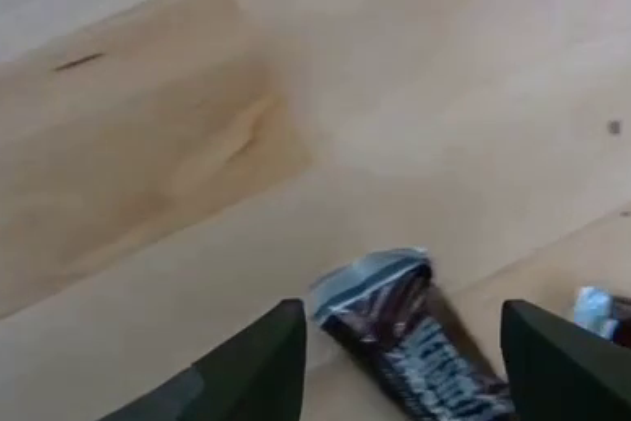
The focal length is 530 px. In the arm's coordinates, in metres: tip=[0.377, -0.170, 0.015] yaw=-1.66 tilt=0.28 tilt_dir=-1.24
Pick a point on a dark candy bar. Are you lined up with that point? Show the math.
Dark candy bar: pixel (426, 373)
Where the gripper would land: (391, 304)
Error right in the picture ~ 0.009 m
Error up in the picture ~ -0.017 m
Picture right, in the arm's axes = (cos(yaw), sin(yaw)) = (cos(-1.66), sin(-1.66)) = (-0.089, -0.996)
Picture up, in the arm's axes = (-sin(yaw), cos(yaw)) = (0.996, -0.089)
Move = error right * picture right + error up * picture up = 0.009 * (-0.089, -0.996) + (-0.017) * (0.996, -0.089) = (-0.018, -0.007) m
New position = tip + move = (0.377, -0.170) + (-0.018, -0.007) = (0.359, -0.177) m
Distance to move = sqrt((-0.018)**2 + (-0.007)**2) = 0.019 m
Lined up (within 0.02 m)? 0.019 < 0.02, so yes
